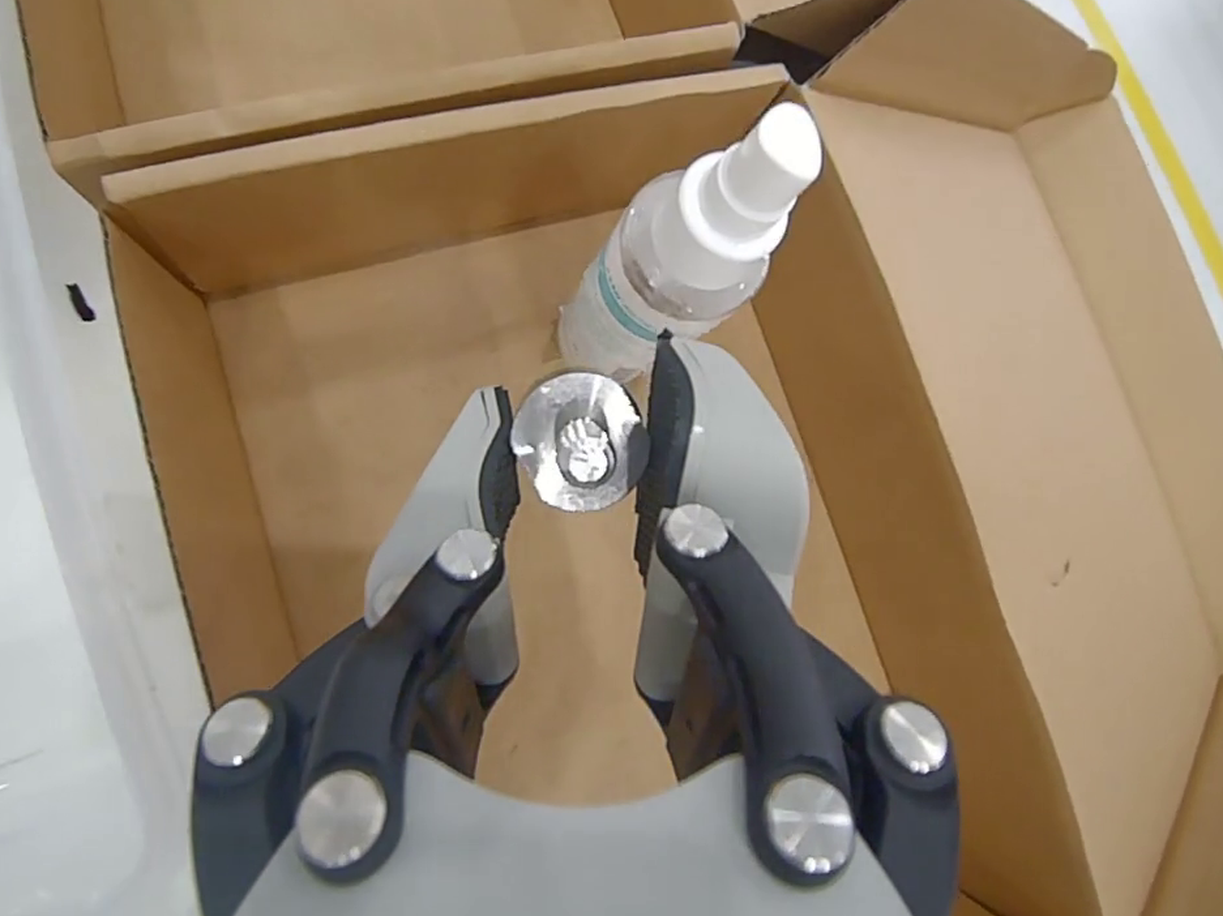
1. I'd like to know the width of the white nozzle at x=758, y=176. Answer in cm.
1.7 cm
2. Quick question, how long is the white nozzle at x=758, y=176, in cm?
3.2 cm
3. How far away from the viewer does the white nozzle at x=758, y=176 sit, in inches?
4.7 in
